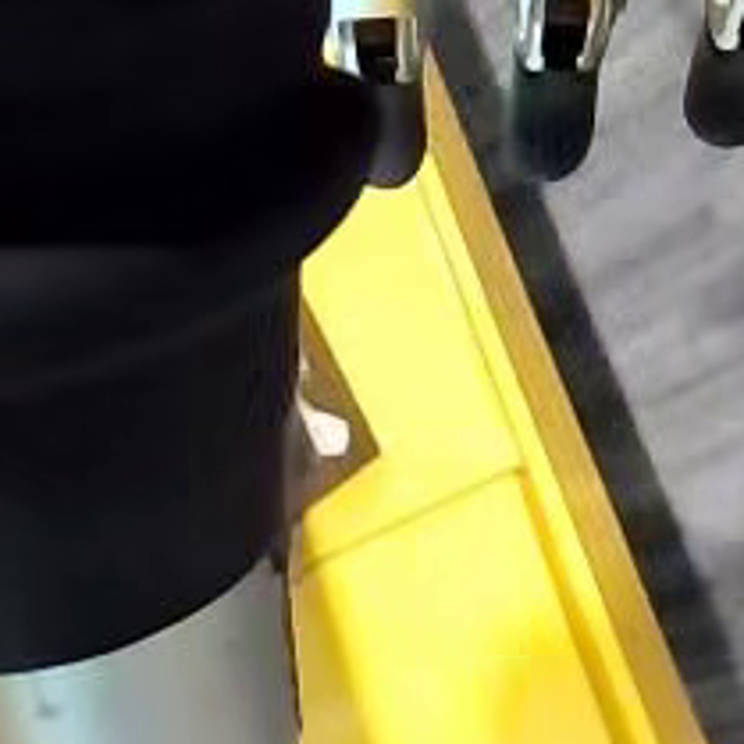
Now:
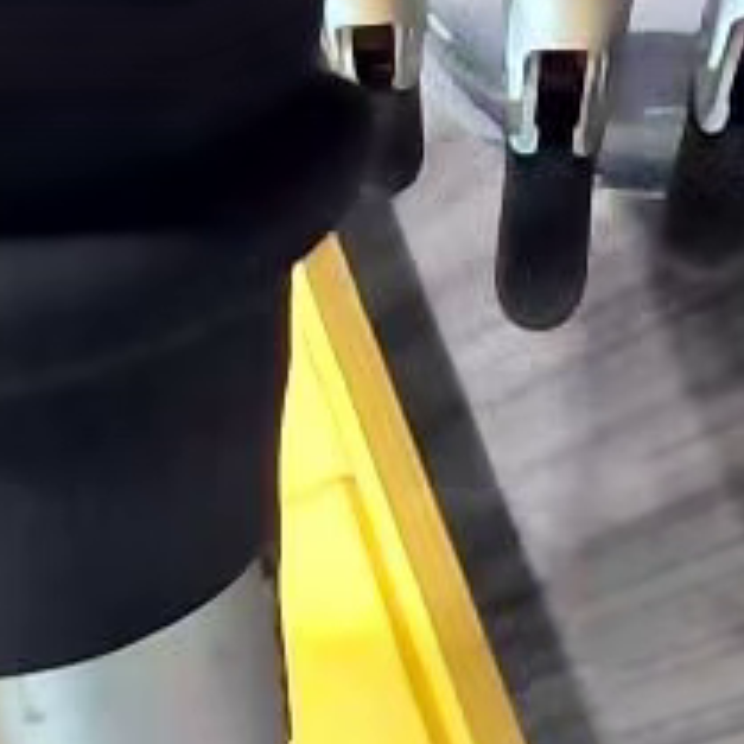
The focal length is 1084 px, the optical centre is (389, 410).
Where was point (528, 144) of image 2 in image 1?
moved
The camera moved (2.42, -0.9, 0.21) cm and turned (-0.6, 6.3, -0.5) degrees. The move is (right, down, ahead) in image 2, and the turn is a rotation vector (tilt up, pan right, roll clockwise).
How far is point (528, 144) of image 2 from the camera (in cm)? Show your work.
In image 1: it moved, so can't triangulate
Estimated depth: about 14.3 cm
